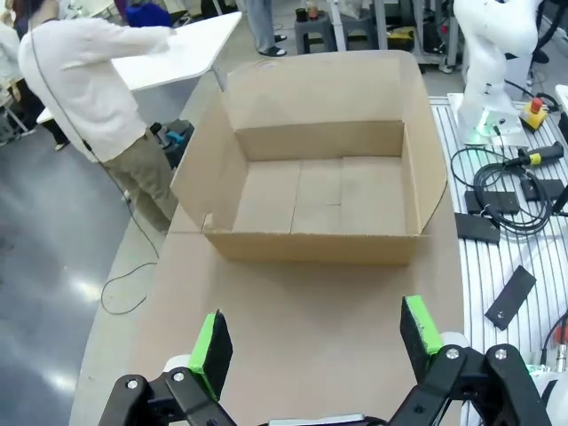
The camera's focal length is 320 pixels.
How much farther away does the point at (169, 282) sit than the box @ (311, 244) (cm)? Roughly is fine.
Around 11 centimeters deeper.
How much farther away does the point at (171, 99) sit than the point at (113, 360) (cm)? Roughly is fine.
Around 110 centimeters deeper.
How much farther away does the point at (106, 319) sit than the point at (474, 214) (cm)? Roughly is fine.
Around 93 centimeters deeper.
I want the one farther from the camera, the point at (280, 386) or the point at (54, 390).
Farther: the point at (54, 390)
